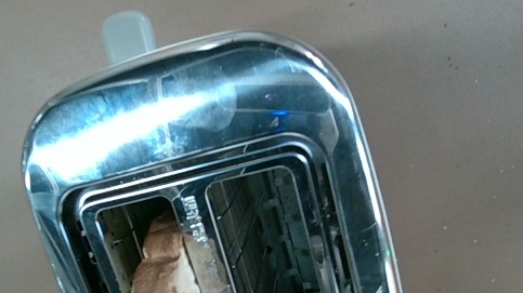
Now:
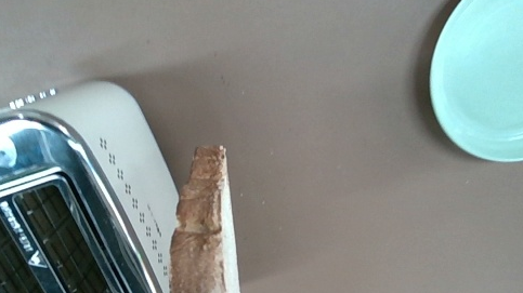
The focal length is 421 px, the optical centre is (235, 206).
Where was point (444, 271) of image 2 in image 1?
out of view
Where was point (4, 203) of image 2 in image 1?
[190, 195]
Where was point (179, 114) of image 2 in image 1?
[377, 107]
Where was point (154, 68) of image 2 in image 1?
[353, 41]
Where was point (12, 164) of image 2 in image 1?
[224, 126]
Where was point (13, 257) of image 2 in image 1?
hidden
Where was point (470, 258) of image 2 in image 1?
out of view
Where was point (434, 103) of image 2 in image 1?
out of view
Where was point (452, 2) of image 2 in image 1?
out of view
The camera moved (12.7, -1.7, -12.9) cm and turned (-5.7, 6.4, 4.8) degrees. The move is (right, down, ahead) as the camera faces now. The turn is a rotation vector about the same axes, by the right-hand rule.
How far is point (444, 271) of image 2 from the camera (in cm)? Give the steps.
Match in image 1: out of view, so can't triangulate
Estimated depth ~ 53.6 cm
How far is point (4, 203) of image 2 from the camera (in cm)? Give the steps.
Match in image 1: (190, 195)
Lens distortion: small
Corrected for the turn = (190, 195) rotated by (5.7, -6.4, -4.8) degrees = (139, 158)
Shift in x = 139 - 4 = 135 px
Pixels from centre = 139 - 235 = -96 px
Depth = (focal length * move right - pixels from centre * move ahead) / shift = (421 * 12.7 - (-96) * (-12.9)) / 135 = (5346.7 - 1238.4) / 135 = 4108.3 / 135 = 30.4 cm
